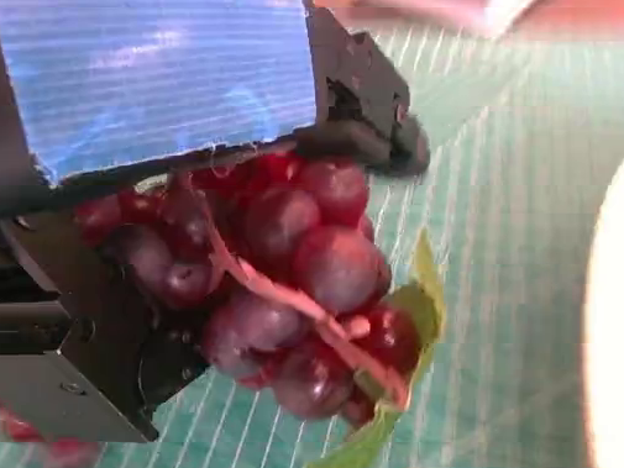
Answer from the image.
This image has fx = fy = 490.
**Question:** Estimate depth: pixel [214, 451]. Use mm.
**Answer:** 164 mm

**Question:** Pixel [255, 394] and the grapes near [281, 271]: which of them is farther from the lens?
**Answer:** pixel [255, 394]

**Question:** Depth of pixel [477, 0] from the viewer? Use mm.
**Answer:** 1538 mm

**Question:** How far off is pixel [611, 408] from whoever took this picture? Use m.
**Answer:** 0.103 m

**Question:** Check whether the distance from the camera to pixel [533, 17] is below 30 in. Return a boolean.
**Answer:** false

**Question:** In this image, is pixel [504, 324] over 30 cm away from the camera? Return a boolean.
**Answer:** false

